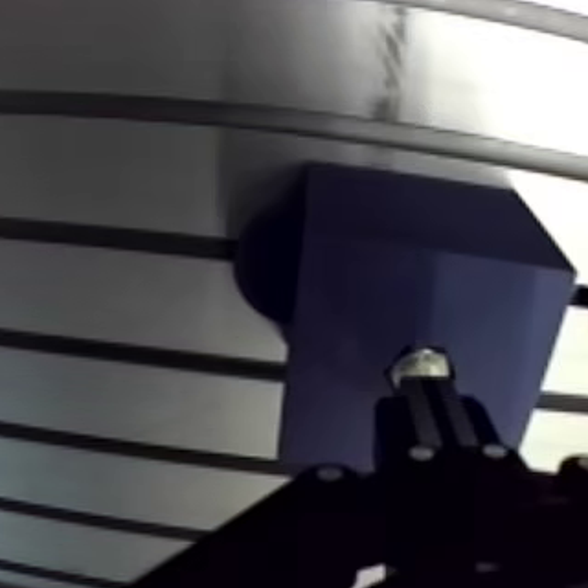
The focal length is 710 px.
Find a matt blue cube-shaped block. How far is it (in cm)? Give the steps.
Pixel: (436, 271)
Opposite edges: (294, 313), (554, 343)
Apparent size = √((554 − 294)² + (343 − 313)²) = 262 px
True size ≈ 7.3 cm
Distance = focal length × true size ÷ apparent size = 710 × 7.3 ÷ 262 = 19.8 cm
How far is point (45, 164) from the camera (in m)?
0.24
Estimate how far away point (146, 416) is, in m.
0.29
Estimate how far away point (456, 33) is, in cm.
21.3
